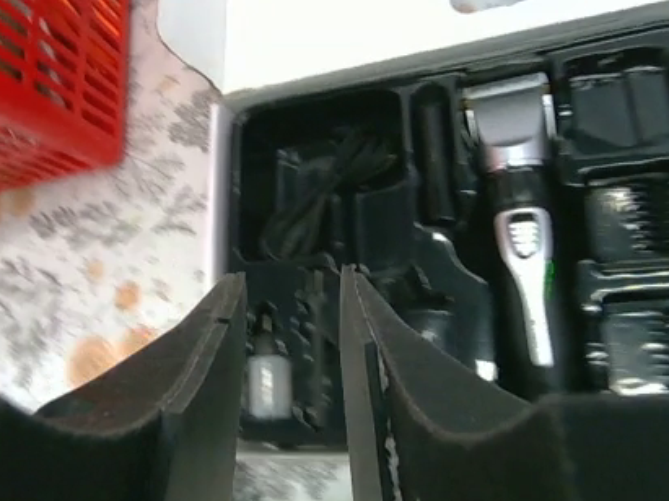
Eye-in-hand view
Prompt: What's the z-distance of the point at (x=344, y=109) from the camera (cm)?
Response: 38.4

Prompt: How far off is the point at (x=344, y=109) from the point at (x=354, y=313) (cm)?
Response: 28.1

Prompt: Tell me how far into the scene the point at (x=51, y=381) sits, measured from the camera. (in cm)
Response: 45.6

Prompt: Estimate depth: the point at (x=354, y=313). (in cm)
Response: 11.9

Prompt: For the point at (x=598, y=233) and the point at (x=308, y=33), whose distance to the camera is larger?
Response: point at (x=308, y=33)

Prompt: Where along the depth axis is the point at (x=209, y=257), counting from the camera (cm)?
Response: 36.2

